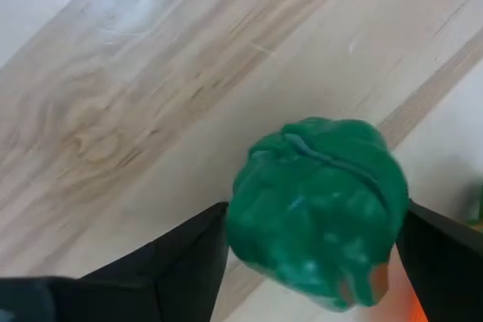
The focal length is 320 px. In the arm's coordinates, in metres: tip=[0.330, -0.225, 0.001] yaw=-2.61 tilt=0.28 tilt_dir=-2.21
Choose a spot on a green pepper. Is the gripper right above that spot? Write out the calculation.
Green pepper: at (319, 208)
Spot straight below the gripper: (308, 214)
Error right in the picture ~ -0.007 m, ignoring height (the point only appears right of the landing spot because of the viewpoint)
Error up in the picture ~ 0.014 m
Picture right, in the arm's axes = (cos(yaw), sin(yaw)) = (cos(-2.61), sin(-2.61)) = (-0.862, -0.507)
Picture up, in the arm's axes = (-sin(yaw), cos(yaw)) = (0.507, -0.862)
Move = error right * picture right + error up * picture up = -0.007 * (-0.862, -0.507) + 0.014 * (0.507, -0.862) = (0.013, -0.009) m
Goal = tip + move = (0.330, -0.225) + (0.013, -0.009) = (0.343, -0.234) m
Length of the move = sqrt(0.013**2 + (-0.009)**2) = 0.016 m
Lined up (within 0.02 m)? 0.016 < 0.02, so yes
